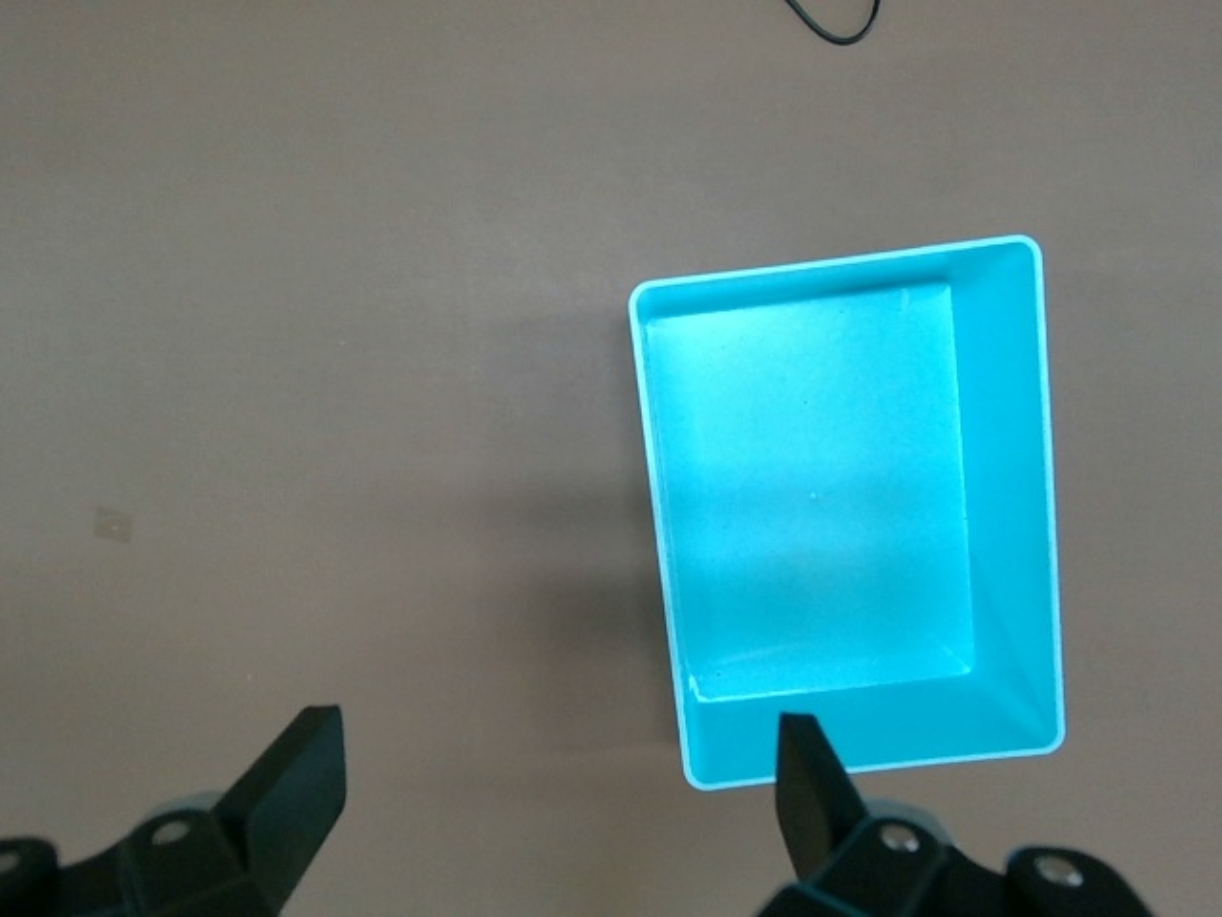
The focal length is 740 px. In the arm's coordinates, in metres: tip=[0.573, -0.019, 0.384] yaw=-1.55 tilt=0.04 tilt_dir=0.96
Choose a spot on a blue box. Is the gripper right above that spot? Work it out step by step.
Blue box: at (1022, 499)
Where the gripper would land: (613, 493)
Gap right in the image ≈ 0.265 m
Gap up in the image ≈ 0.004 m
Image right, in the arm's axes = (cos(yaw), sin(yaw)) = (cos(-1.55), sin(-1.55)) = (0.021, -1.000)
Image up, in the arm's axes = (-sin(yaw), cos(yaw)) = (1.000, 0.021)
Move = gap right × image right + gap up × image up = 0.265 × (0.021, -1.000) + 0.004 × (1.000, 0.021) = (0.010, -0.265) m
New position = tip + move = (0.573, -0.019) + (0.010, -0.265) = (0.583, -0.284) m
Length of the move = √(0.010² + (-0.265)²) = 0.265 m
Lined up (within 0.02 m)? 0.265 ≥ 0.02, so no
